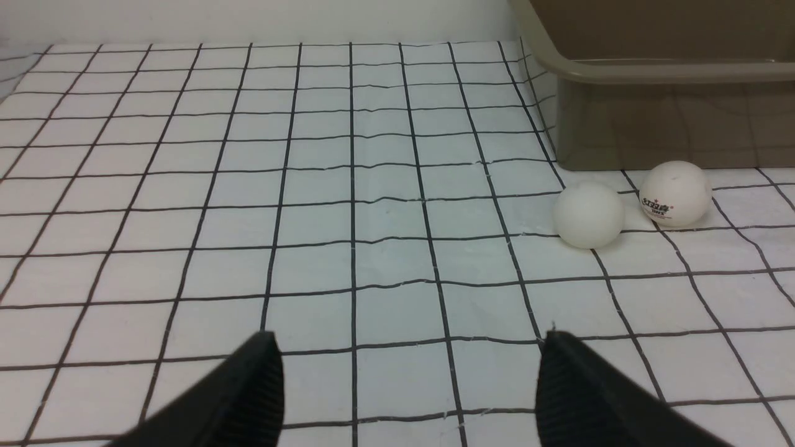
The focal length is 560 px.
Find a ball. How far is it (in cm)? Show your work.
Position in the image: (589, 205)
Edges: (553, 215), (623, 215)
Size in pixels = 623 - 553 = 70 px
True size ≈ 3.9 cm
Distance = focal length × true size / size in pixels = 560 × 3.9 / 70 = 31.2 cm
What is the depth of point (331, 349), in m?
0.28
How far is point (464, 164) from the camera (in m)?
0.41
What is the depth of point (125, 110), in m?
0.46
